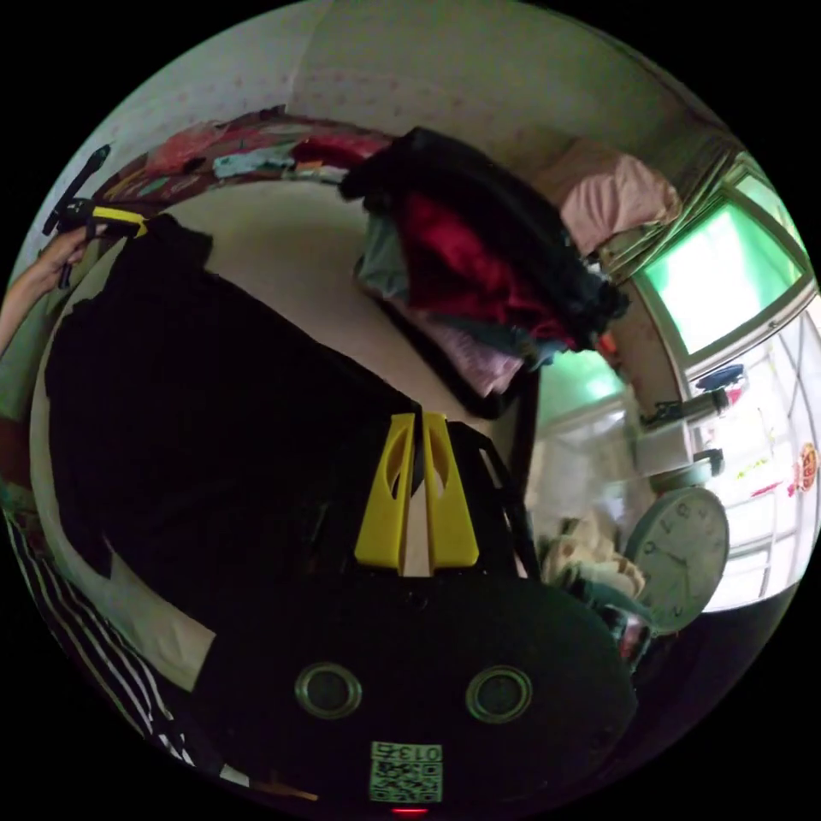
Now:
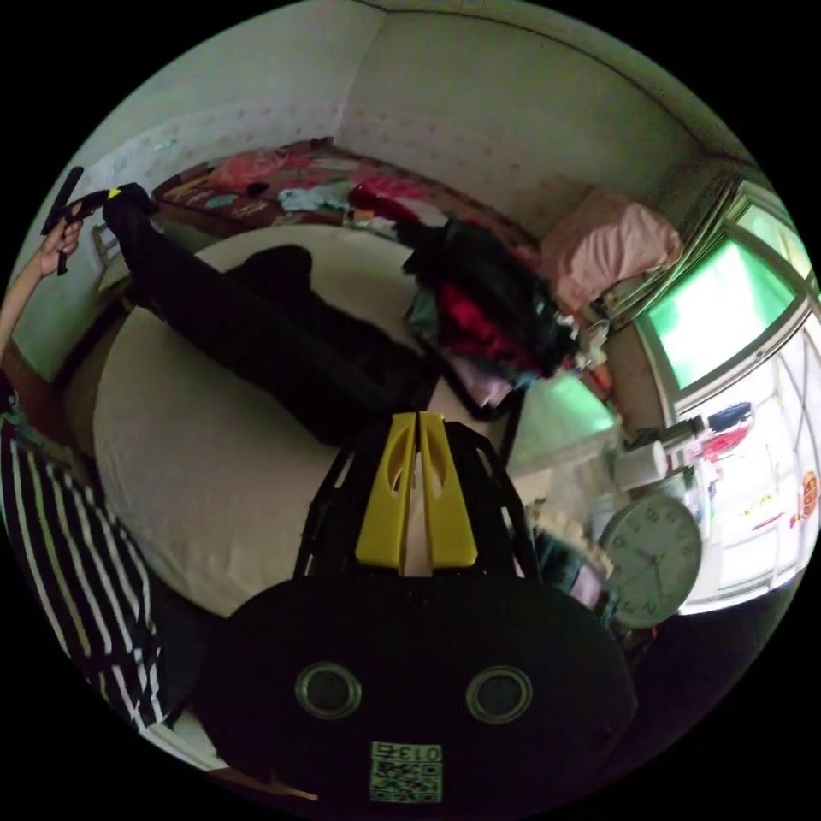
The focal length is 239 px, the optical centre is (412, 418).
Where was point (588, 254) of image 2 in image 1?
[580, 205]
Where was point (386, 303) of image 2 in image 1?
[333, 258]
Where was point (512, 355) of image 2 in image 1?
[534, 317]
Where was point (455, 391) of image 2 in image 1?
[442, 376]
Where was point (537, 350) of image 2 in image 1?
[572, 308]
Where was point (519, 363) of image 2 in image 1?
[544, 330]
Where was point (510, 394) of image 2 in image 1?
[520, 373]
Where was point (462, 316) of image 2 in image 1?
[448, 249]
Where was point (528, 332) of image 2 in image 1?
[560, 280]
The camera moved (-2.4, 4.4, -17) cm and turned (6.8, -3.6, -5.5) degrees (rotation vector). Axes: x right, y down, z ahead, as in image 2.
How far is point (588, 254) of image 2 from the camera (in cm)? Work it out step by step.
Same point in image 1: (580, 205)
Lens distortion: too large to triangulate
Depth ≈ 92.2 cm
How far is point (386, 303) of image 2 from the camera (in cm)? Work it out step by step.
Same point in image 1: (333, 258)
Lens distortion: too large to triangulate
Depth ≈ 55.0 cm
